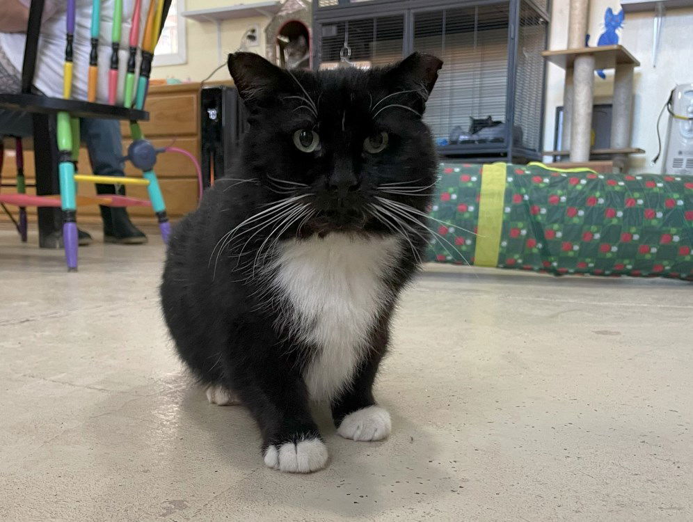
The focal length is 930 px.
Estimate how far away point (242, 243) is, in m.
0.77
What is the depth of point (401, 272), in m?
0.81
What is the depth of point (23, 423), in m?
0.82
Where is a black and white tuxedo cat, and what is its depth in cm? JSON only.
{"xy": [307, 248], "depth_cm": 76.2}
